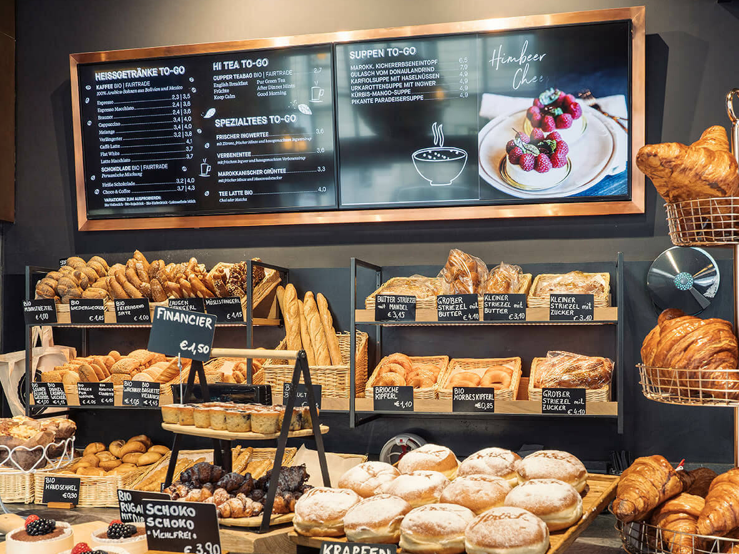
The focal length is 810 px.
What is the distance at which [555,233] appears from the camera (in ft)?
10.9

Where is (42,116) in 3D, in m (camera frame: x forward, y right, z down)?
(3.99, -1.58, -0.78)

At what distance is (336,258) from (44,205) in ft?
4.90

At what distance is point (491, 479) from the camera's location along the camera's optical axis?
175 cm

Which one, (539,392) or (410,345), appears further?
(410,345)

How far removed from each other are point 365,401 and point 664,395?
1601mm

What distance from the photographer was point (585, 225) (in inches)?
130

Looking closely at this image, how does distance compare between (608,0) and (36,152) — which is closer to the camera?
(608,0)

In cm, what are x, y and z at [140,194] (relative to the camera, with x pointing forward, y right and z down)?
(378, -106, -38)

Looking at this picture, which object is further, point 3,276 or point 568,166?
point 3,276

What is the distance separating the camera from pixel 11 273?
3.96 m

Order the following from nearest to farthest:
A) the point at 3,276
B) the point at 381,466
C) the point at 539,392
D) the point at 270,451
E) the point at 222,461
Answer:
the point at 381,466
the point at 222,461
the point at 539,392
the point at 270,451
the point at 3,276

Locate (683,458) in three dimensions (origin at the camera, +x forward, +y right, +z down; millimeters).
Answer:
(3133, 1241, 719)

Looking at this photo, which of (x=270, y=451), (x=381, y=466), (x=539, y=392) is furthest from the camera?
(x=270, y=451)

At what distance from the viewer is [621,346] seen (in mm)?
2824

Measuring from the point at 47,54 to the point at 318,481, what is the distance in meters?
2.50

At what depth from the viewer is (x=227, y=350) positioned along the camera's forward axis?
2.01 metres

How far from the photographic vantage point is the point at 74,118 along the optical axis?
388 centimetres

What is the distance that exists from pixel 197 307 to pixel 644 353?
7.09ft

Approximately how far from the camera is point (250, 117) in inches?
143

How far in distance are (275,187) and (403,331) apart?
86cm

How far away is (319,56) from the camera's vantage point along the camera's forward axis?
3.55 meters

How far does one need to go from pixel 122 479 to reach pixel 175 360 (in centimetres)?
53
